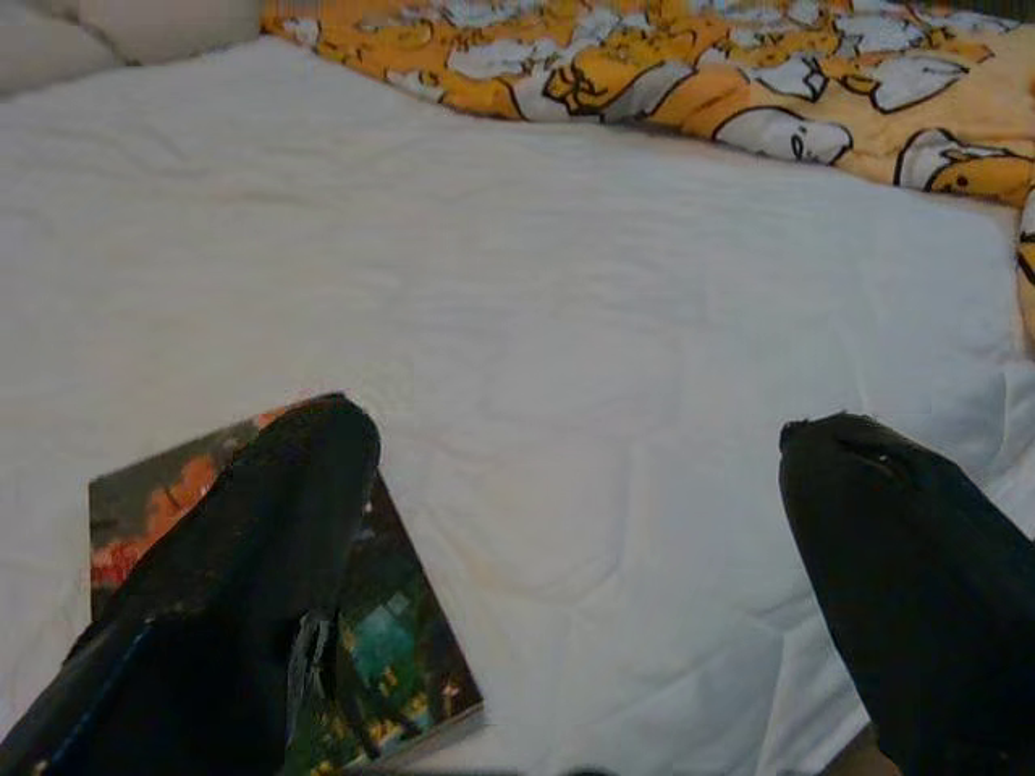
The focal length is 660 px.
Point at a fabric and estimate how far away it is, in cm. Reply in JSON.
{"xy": [149, 31], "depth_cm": 96.0}
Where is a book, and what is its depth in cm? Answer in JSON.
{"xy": [408, 699], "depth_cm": 27.3}
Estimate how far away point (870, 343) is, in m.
0.466
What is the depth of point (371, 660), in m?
0.283
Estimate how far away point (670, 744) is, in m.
0.296
